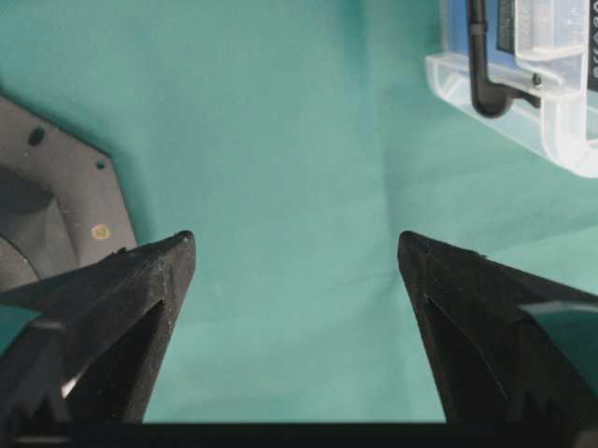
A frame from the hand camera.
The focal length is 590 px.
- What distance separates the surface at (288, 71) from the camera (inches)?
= 15.2
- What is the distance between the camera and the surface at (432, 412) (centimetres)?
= 52.5
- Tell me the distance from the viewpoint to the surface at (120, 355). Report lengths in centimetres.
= 13.5
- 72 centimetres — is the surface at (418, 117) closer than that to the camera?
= yes
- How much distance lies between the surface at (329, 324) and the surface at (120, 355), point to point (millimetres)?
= 345
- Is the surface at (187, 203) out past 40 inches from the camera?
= no
